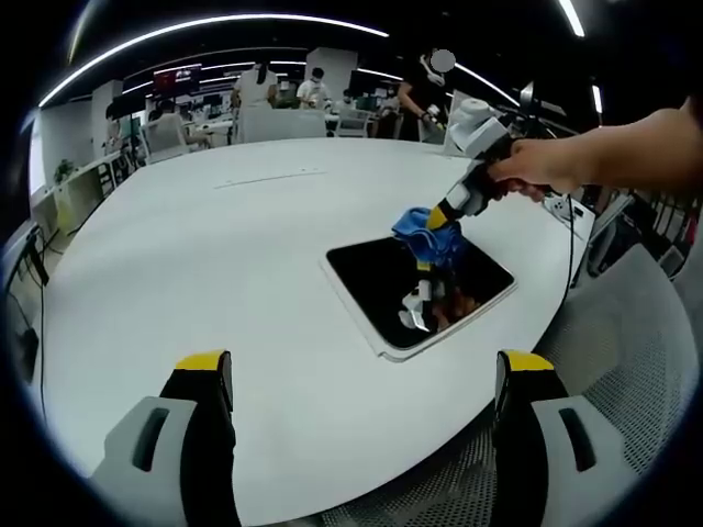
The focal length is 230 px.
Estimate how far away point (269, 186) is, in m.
0.500
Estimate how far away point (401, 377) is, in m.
0.177
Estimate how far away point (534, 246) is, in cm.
40.0
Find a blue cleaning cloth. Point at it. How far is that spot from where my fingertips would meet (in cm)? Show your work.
Where the fingertips would meet: at (356, 350), depth ≈ 12.4 cm
Blue cleaning cloth: at (435, 247), depth ≈ 30.7 cm
Ahead = object depth − fingertip depth = 30.7 − 12.4 = 18.3 cm
Right of the fingertips ≈ 10.5 cm
Down from the fingertips ≈ -6.9 cm
Distance = √(ahead² + right² + down²) = √(18.3² + 10.5² + (-6.9)²) = 22.2 cm
